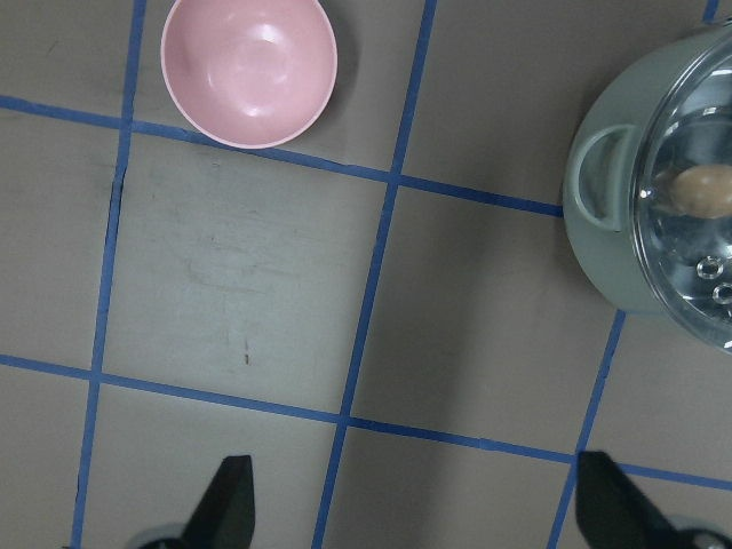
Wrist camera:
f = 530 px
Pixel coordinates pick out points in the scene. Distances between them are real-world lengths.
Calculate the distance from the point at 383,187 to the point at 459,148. ~7.6 cm
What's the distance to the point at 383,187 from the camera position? ~47.8 cm
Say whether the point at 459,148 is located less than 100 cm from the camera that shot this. Yep
